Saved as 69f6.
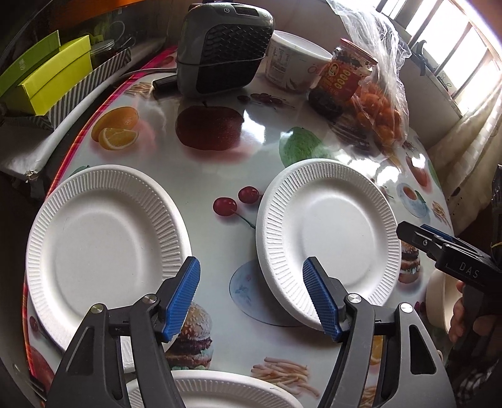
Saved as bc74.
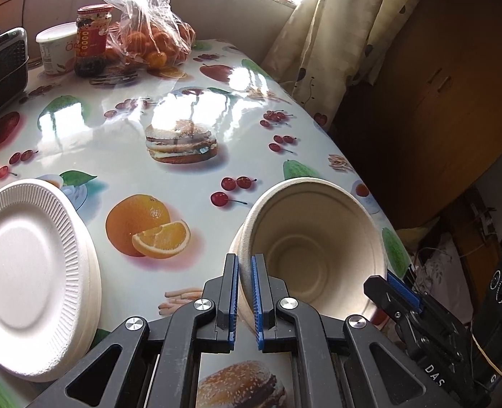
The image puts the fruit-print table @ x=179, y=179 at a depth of 23cm.
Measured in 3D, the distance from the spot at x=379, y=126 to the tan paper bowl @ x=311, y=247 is 93cm.
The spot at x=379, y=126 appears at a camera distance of 84cm.
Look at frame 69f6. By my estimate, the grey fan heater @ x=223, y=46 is 15cm from the camera.
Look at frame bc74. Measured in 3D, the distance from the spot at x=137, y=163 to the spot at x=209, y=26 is 57cm.
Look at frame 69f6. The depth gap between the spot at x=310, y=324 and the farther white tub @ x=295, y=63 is 10cm.
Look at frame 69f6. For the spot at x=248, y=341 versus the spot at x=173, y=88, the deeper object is the spot at x=173, y=88.
